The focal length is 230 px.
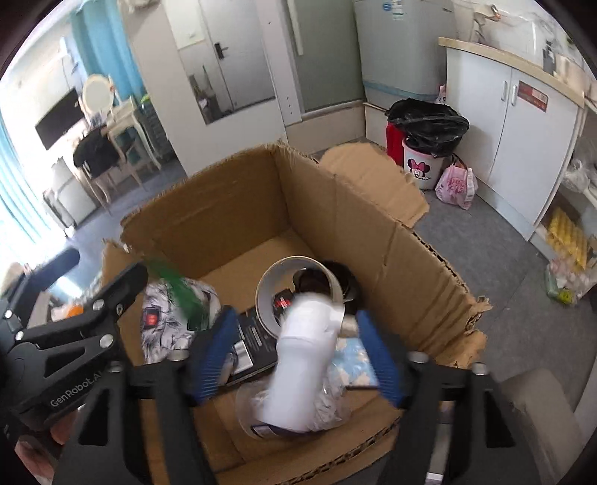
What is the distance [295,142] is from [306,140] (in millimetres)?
78

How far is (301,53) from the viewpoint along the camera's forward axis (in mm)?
924

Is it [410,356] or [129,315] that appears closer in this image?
[410,356]

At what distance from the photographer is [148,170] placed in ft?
6.483

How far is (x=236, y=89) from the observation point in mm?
937

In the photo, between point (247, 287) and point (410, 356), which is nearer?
point (410, 356)

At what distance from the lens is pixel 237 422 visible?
195 mm

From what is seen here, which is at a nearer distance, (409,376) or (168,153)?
(409,376)

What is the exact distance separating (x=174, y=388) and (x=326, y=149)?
158.9cm

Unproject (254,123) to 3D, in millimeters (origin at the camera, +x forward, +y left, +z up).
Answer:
(1094, 239, 691)

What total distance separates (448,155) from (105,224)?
8.335 feet

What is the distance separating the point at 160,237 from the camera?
261 mm

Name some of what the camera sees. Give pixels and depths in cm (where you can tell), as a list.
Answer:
- blurred white bottle (302, 358)
- flowered fabric pack (168, 317): 18.9 cm
- black bag (429, 131): 76.7 cm
- open cardboard box (224, 209): 28.7 cm
- dark flat package (254, 343): 23.3 cm
- pink bag (457, 187): 87.9 cm

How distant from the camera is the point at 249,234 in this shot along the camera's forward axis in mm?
333

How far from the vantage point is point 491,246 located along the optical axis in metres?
0.772

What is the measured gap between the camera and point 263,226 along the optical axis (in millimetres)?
337

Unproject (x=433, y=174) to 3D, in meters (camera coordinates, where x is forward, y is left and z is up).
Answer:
(0.946, -0.662, 0.378)

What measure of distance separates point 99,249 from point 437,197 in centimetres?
233.4
